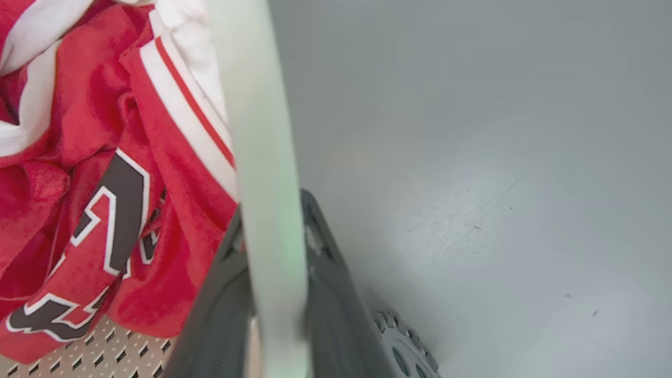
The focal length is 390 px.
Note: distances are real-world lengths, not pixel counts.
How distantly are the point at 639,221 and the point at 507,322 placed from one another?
15.9cm

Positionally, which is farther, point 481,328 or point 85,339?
point 481,328

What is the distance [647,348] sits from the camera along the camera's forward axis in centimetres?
45.4

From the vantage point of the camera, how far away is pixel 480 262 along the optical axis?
429 millimetres

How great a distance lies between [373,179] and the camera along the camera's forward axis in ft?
1.302

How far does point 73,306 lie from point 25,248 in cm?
3.6

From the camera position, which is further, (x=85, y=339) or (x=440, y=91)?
(x=440, y=91)

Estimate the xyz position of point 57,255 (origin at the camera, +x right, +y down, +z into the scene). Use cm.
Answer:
(-13.7, 3.3, 17.2)

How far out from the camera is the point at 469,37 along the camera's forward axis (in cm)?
34.8

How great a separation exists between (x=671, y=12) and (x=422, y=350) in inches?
14.85

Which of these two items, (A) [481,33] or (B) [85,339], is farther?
(A) [481,33]

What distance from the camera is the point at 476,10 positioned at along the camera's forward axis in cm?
34.1

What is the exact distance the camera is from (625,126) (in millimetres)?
381

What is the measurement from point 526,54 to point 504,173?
0.107m

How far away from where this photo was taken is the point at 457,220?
16.26 inches

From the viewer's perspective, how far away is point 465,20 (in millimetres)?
343

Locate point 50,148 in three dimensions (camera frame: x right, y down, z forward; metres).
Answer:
(-0.146, -0.021, 0.176)

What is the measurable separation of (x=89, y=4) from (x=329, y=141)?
0.224m

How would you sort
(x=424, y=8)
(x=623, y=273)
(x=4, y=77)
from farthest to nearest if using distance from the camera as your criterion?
(x=623, y=273) > (x=424, y=8) > (x=4, y=77)

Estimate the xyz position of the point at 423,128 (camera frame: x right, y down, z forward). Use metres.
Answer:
(0.079, -0.057, 0.376)

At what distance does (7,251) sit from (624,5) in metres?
0.469

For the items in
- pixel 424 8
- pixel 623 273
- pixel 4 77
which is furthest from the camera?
pixel 623 273

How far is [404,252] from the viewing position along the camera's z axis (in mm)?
429
